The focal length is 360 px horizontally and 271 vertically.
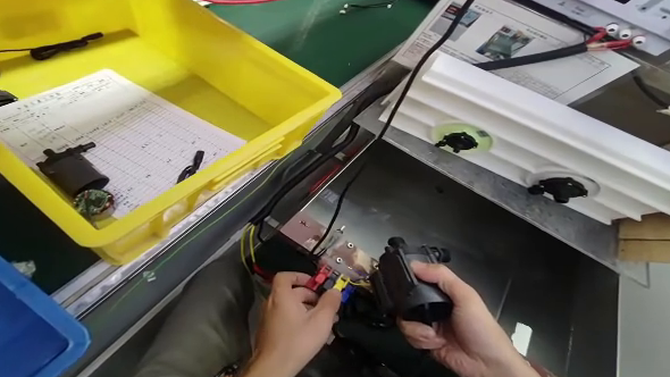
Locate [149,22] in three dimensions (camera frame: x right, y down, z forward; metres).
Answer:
(-0.314, -0.366, 0.509)

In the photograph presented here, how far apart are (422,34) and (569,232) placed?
1.742ft

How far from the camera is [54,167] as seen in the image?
15.27 inches

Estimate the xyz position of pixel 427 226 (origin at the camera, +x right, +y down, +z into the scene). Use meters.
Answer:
(0.229, 0.116, 0.981)

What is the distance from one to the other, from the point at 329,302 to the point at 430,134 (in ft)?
1.402

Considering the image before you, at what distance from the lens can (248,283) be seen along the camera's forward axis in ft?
2.393

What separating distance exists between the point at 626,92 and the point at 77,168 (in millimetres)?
986

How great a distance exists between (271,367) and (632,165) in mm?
615

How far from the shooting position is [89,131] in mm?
464

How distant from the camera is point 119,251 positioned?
1.322 feet

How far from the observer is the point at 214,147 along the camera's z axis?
0.519m

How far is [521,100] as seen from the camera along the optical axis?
571 millimetres

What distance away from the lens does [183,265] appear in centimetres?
113.3

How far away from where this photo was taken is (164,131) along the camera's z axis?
1.650 feet

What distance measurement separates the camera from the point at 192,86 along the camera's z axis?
1.904 ft

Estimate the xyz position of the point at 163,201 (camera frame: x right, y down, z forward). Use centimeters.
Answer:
(-14.6, 1.4, 30.0)
